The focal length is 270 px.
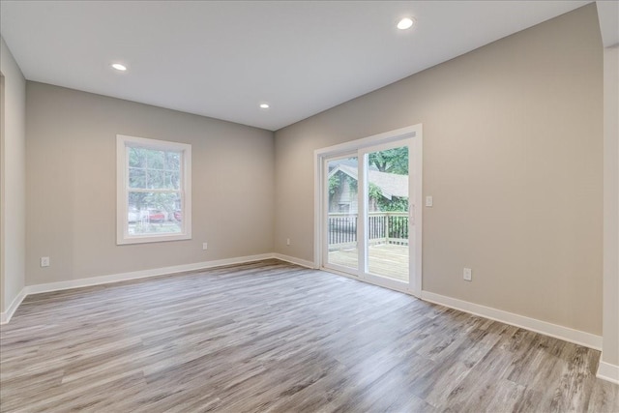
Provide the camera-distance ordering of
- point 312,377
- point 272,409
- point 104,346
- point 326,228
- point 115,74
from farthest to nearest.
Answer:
point 326,228, point 115,74, point 104,346, point 312,377, point 272,409

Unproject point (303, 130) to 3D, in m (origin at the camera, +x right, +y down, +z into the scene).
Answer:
(-0.12, -1.44, 5.11)

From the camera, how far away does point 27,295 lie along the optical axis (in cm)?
341

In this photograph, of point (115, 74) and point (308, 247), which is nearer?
point (115, 74)

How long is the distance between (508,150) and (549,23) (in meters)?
1.10

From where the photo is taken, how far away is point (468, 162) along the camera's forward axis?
2.88 metres

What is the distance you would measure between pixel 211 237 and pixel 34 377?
3.26 metres

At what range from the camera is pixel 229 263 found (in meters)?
5.21

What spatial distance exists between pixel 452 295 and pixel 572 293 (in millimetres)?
1002

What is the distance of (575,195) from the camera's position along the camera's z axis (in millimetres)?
2234

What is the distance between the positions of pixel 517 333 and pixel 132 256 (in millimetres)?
4960

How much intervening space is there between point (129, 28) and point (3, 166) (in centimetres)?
180

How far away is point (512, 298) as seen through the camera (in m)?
2.59

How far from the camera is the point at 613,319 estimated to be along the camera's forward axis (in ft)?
5.75

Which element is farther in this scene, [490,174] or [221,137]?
[221,137]

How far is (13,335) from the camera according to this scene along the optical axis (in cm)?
238

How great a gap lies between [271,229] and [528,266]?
14.5 ft

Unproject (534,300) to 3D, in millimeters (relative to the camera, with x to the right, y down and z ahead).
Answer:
(2037, 850, 2455)

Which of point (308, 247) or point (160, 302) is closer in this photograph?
point (160, 302)

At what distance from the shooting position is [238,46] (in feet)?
9.01

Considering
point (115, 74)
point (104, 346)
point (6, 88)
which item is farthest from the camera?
point (115, 74)

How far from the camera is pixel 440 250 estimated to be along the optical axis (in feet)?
10.2

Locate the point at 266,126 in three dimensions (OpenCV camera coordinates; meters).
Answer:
(-0.88, -1.64, 5.52)
